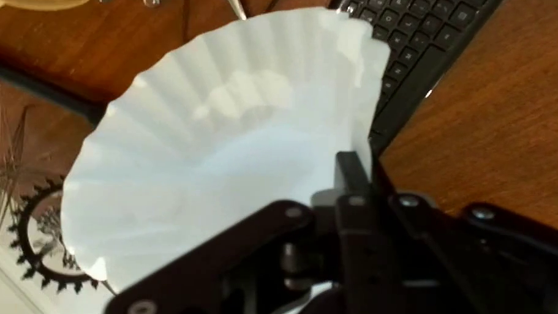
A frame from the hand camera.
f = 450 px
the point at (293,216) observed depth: 0.119 meters
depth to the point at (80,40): 0.572 meters
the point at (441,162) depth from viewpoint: 0.530 meters
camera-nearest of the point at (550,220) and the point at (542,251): the point at (542,251)
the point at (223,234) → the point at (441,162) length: 0.466 meters
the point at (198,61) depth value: 0.192 meters
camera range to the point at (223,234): 0.111 meters
